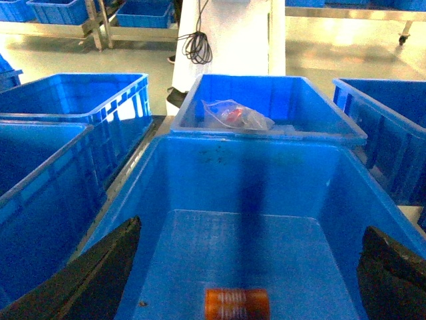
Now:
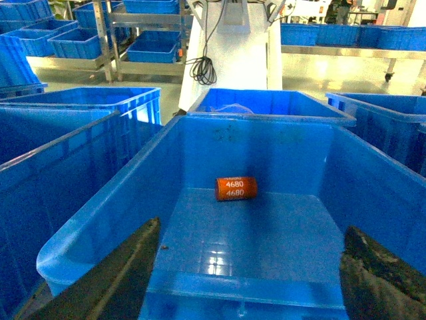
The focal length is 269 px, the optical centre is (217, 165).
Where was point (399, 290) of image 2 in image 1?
on the gripper
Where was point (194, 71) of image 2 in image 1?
[186, 48]
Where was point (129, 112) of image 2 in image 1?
[109, 115]
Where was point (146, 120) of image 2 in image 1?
[132, 115]
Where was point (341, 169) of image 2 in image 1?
[345, 203]
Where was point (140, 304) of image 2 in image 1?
on the gripper
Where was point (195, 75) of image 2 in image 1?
[188, 53]
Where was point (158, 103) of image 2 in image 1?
[145, 92]
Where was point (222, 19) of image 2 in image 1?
out of view
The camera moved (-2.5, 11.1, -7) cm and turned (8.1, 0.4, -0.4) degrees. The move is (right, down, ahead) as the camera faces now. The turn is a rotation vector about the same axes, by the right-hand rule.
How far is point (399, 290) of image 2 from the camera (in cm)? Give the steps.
In image 1: it moves with the camera, so can't triangulate
Depth ~ 6.8 cm
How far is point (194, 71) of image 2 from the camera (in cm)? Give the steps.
In image 1: (186, 48)
Lens distortion: small
With the camera's turn undone = (186, 48) rotated by (-8.1, -0.4, 0.4) degrees = (186, 91)
Parallax in y = 91 - 71 = 20 px
Pixels from centre = 91 - 165 = -74 px
Depth = (focal length * move down - pixels from centre * move ahead) / parallax = (269 * 11.1 - (-74) * (-7)) / 20 = (2985.9 - 518) / 20 = 2467.9 / 20 = 123.4 cm
